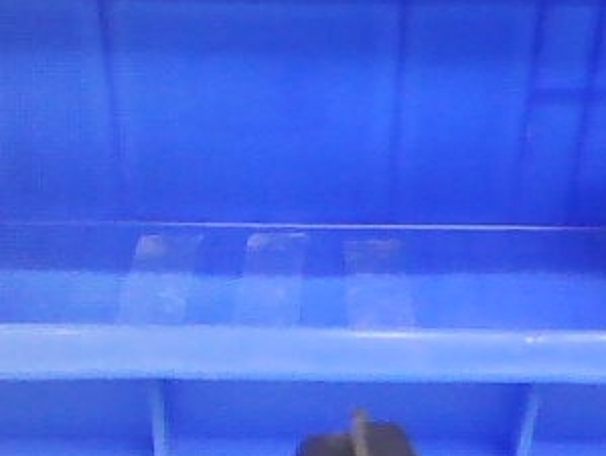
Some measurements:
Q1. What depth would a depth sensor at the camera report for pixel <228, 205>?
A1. 0.491 m

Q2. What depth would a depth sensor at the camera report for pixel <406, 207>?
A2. 0.488 m

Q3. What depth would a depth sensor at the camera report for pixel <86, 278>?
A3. 0.463 m

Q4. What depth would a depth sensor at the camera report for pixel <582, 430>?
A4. 0.177 m

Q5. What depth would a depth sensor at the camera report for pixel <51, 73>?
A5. 0.460 m

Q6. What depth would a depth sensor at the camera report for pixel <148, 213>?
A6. 0.495 m

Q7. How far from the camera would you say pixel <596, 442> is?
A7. 0.179 m

